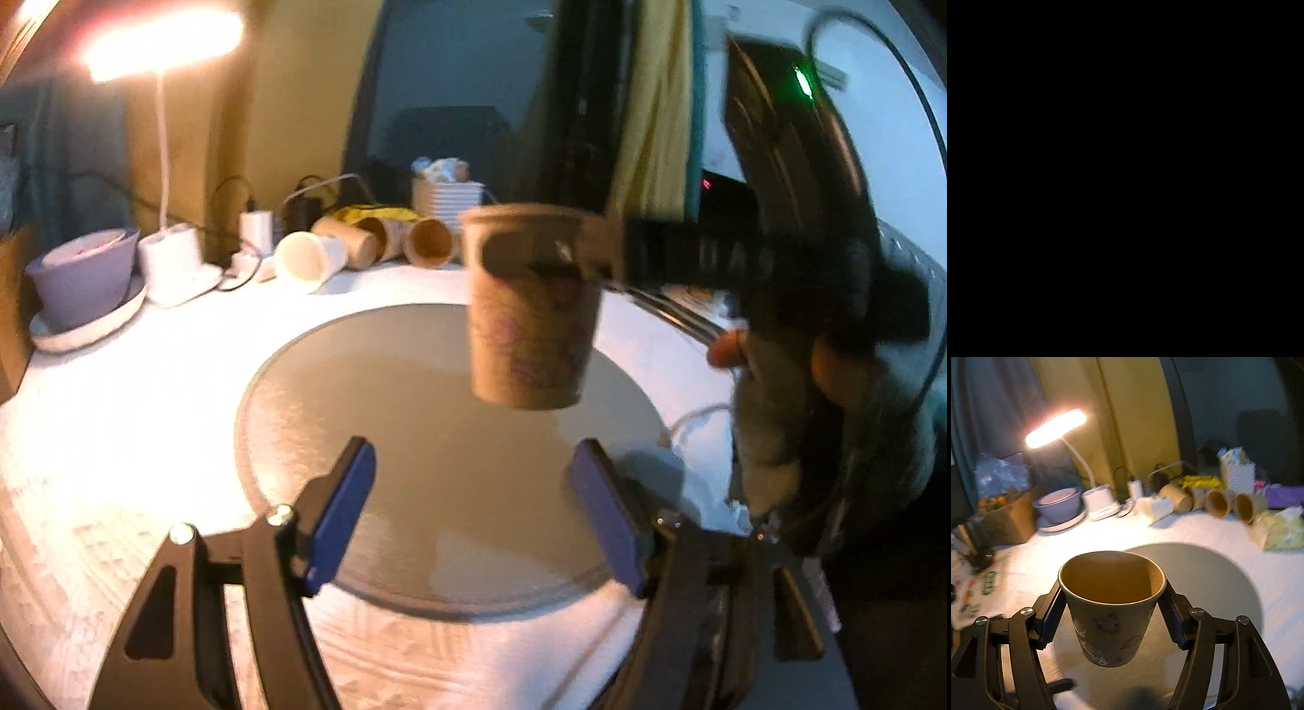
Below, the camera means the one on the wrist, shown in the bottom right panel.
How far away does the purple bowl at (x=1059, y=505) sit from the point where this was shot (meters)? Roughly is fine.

About 0.45 meters

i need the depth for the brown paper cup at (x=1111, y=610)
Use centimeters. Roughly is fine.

About 8 centimeters

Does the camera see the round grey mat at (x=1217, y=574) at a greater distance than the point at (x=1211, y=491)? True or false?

False

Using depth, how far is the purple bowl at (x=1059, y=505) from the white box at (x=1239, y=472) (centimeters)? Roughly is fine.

About 53 centimeters

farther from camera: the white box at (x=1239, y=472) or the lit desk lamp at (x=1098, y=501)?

The lit desk lamp

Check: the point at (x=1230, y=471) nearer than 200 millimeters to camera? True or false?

False

